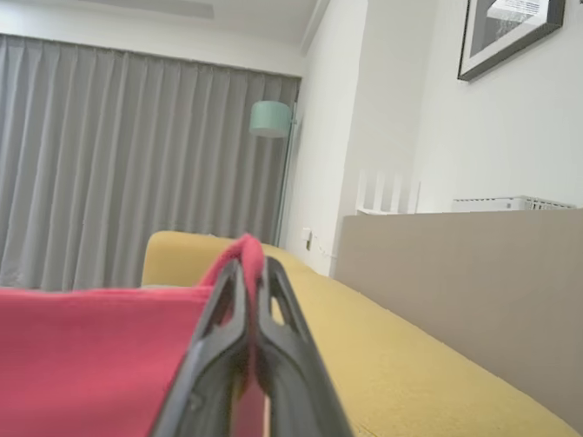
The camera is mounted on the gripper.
In this image, is the spot at pixel (504,173) over 0.5 meters away from the camera? Reply YES or NO.
=> YES.
Please give distance of the spot at pixel (187,175) from the spot at pixel (24,226).
=> 1.41 meters.
how far is it the spot at pixel (335,4) to the spot at pixel (567,341)
=> 2.34 meters.
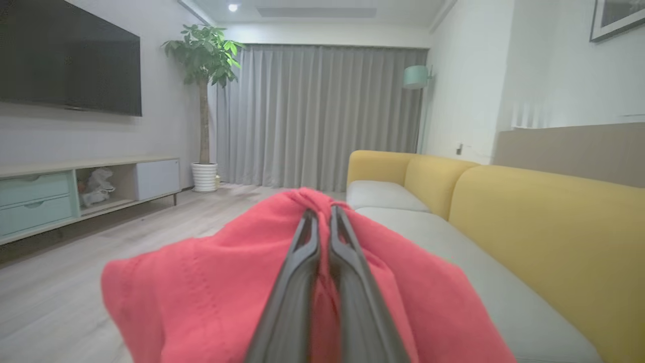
In this image, is the wood floor seen at (60,302) over 0.4 meters away from the camera? Reply YES or NO.
=> YES.
Please give distance of the potted plant seen at (204,55) from the wood floor seen at (60,302).
=> 2.68 meters.
how far is it the low cabinet seen at (75,191) to the spot at pixel (578,85)
=> 3.07 meters.
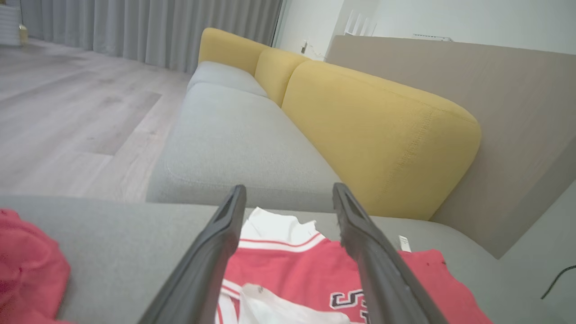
In this image, is the spot at pixel (372,257) over 0.2 meters away from the camera? Reply YES or NO.
=> NO.
Please give distance of the spot at pixel (502,139) from the spot at pixel (69,19).
=> 4.16 meters.
how far is it the yellow cushion seen at (383,135) to the spot at pixel (372,257)
=> 0.66 meters.
